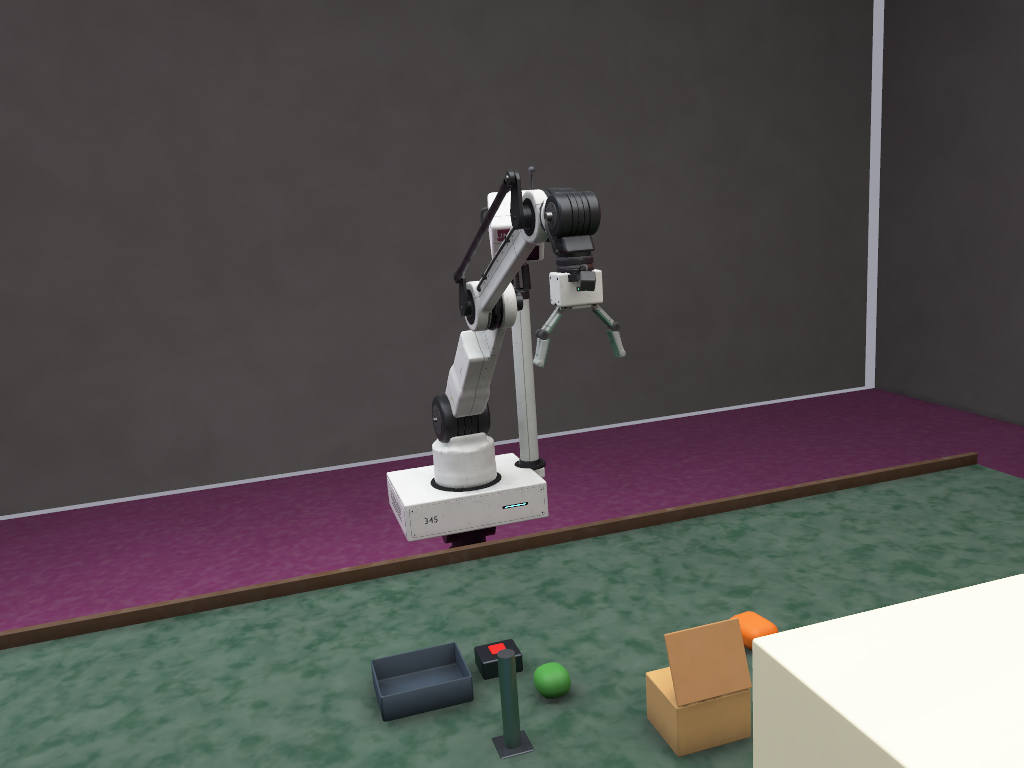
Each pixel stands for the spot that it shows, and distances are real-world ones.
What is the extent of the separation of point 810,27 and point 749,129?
0.828 meters

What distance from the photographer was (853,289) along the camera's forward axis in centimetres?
619.3

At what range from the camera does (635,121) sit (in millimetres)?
5441

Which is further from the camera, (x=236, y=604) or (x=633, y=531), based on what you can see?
(x=633, y=531)

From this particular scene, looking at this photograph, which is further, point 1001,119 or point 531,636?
point 1001,119

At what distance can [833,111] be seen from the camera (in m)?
5.869

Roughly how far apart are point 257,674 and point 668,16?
5.119 metres

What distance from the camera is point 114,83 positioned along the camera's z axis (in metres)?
4.510

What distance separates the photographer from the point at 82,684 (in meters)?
1.466

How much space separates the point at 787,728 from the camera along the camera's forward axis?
49.6 cm

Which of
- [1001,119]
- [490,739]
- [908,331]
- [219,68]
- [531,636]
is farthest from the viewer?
[908,331]

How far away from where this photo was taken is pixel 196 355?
4.890 m

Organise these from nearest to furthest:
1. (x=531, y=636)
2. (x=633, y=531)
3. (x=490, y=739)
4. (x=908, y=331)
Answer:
(x=490, y=739), (x=531, y=636), (x=633, y=531), (x=908, y=331)

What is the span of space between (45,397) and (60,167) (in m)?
1.298

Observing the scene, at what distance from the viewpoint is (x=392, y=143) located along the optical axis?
5.005m

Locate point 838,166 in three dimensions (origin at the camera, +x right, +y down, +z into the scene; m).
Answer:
(2.383, -1.587, 5.963)

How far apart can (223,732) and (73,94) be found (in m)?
4.281

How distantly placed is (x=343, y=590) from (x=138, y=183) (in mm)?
3714

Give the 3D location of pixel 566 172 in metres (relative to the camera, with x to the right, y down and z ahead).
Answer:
(0.358, -1.389, 5.364)

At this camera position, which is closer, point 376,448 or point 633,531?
point 633,531

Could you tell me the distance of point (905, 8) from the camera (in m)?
5.568

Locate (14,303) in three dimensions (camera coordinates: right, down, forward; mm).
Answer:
(-2776, -449, 4558)

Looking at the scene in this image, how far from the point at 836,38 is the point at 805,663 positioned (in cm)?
625.8
